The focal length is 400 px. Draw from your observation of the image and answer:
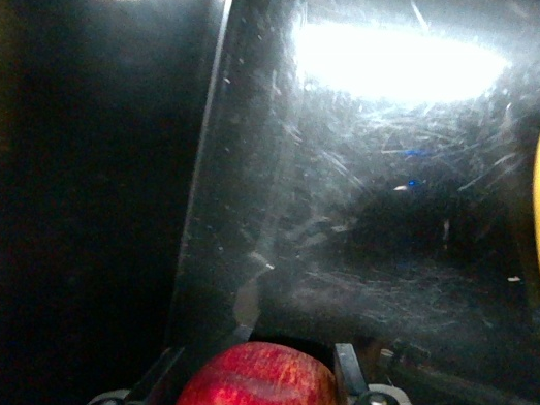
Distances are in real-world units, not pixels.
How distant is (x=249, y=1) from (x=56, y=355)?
15.0 cm

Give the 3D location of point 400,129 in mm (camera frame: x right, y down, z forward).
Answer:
(48, -27, 146)

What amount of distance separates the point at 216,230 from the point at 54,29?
100mm

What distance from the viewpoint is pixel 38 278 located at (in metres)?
0.125

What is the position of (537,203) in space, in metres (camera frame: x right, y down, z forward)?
(0.078, 0.000, 0.113)

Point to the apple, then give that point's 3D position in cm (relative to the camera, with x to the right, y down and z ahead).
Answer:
(252, 400), at (-0.6, 6.4, 12.8)

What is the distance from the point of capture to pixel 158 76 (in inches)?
5.70

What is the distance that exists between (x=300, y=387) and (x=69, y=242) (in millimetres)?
92

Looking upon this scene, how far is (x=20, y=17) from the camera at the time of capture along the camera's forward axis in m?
0.098

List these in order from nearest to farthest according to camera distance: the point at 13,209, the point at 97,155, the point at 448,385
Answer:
1. the point at 13,209
2. the point at 97,155
3. the point at 448,385

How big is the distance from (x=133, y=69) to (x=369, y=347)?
139 mm

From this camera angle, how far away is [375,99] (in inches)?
5.82

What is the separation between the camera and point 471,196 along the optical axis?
14.1 centimetres

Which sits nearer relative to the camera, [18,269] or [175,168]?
[18,269]

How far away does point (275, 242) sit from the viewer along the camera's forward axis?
17.3cm

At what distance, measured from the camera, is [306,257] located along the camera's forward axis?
0.553ft

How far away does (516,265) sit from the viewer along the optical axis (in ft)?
0.457

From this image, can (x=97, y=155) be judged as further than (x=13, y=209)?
Yes
